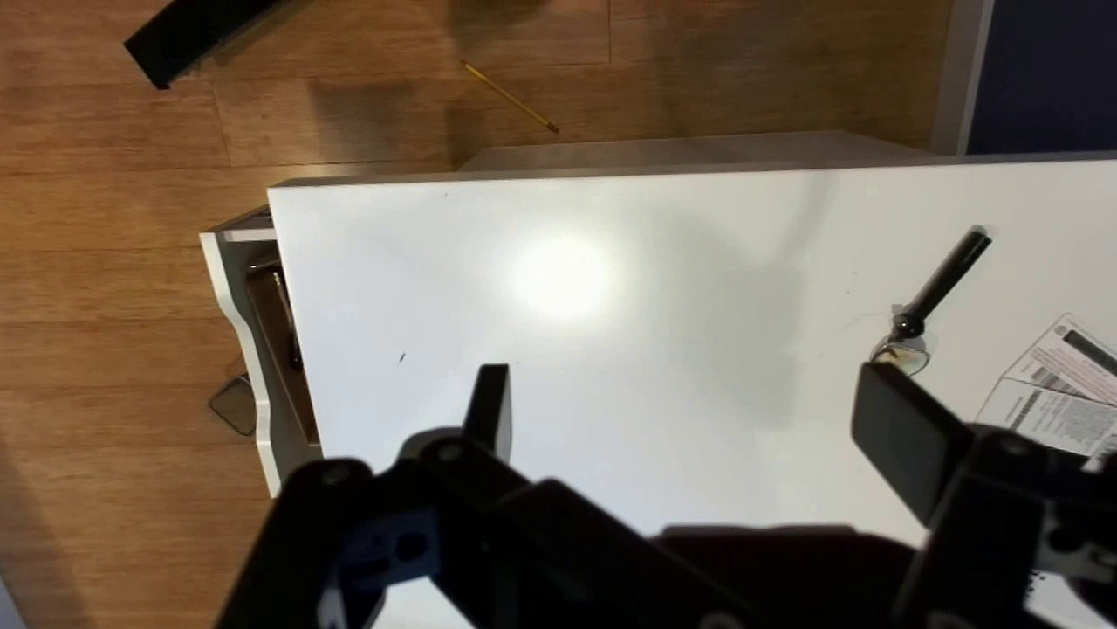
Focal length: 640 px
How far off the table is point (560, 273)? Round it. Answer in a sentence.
Relative to the table, the height of point (560, 273) is 0 cm.
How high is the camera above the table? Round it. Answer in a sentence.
The camera is 36 cm above the table.
